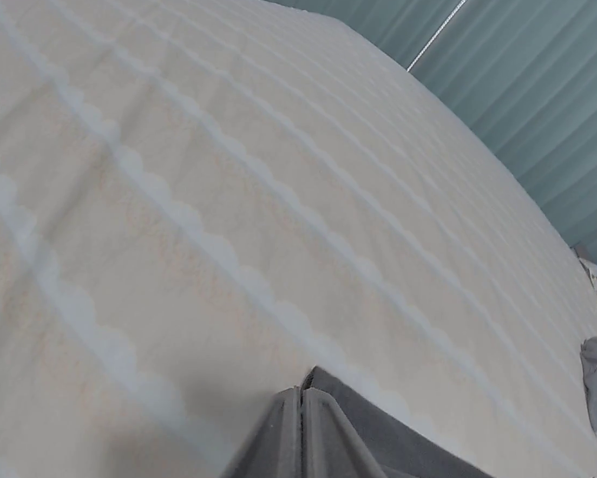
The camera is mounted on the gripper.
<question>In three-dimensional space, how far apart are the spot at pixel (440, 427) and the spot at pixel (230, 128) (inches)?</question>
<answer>11.1 inches</answer>
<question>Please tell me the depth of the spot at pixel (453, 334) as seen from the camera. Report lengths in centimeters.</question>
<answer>21.6 centimeters</answer>
